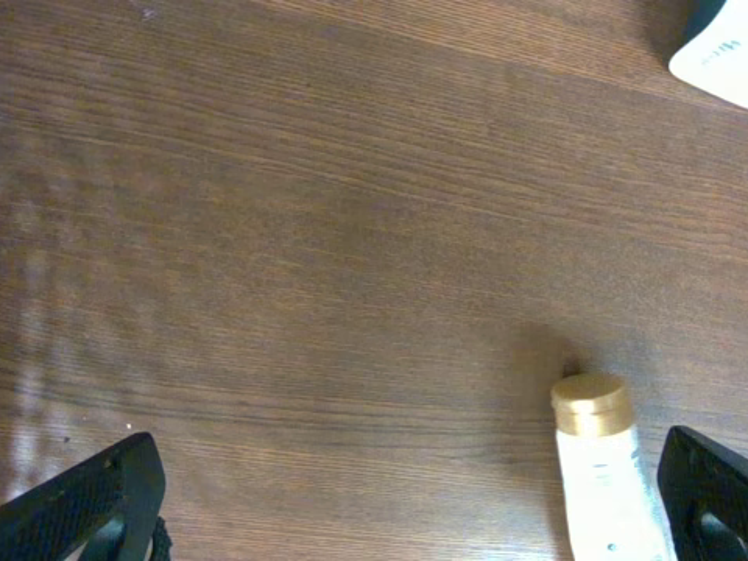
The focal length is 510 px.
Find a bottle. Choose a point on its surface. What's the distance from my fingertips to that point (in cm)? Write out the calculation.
Where the fingertips would meet: pixel (408, 460), depth ≈ 9.5 cm
Bottle: pixel (619, 524), depth ≈ 34.4 cm
Forward = object depth − fingertip depth = 34.4 − 9.5 = 24.9 cm
Right of the fingertips ≈ 14.2 cm
Down from the fingertips ≈ 13.3 cm
Total distance = √(forward² + right² + down²) = √(24.9² + 14.2² + 13.3²) = 31.6 cm
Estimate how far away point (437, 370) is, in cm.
34.2
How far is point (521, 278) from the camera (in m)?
0.348
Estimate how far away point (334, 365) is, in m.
0.331
